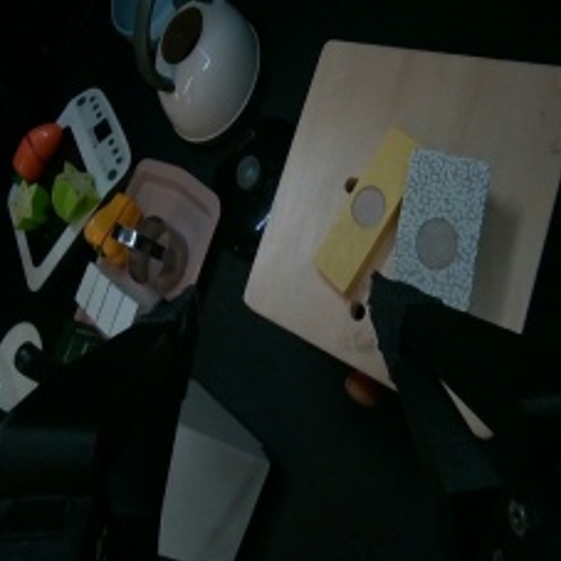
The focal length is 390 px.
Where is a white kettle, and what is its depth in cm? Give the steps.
Position in the image: (203, 67)
Edge pixels: (140, 71), (240, 17)
Size in pixels = √((240 − 140)² + (71 − 17)²) = 114 px
Actual size ≈ 11.2 cm
Depth = focal length × actual size / size in pixels = 390 × 11.2 / 114 = 38.3 cm
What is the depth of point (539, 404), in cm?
7.3
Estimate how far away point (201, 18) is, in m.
0.394
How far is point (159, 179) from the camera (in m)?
0.448
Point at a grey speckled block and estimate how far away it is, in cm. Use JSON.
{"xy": [441, 216], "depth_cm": 17.8}
